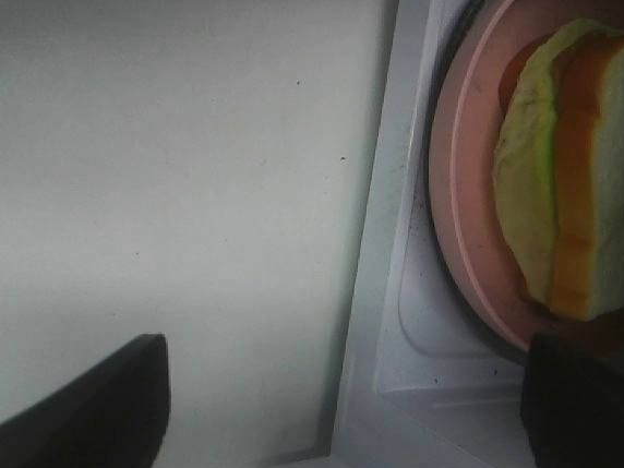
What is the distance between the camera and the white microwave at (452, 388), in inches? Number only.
11.6
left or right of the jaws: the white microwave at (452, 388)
right
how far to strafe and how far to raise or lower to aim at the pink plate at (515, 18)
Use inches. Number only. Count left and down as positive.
-3.4, -2.9
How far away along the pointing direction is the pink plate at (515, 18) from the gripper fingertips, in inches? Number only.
7.5
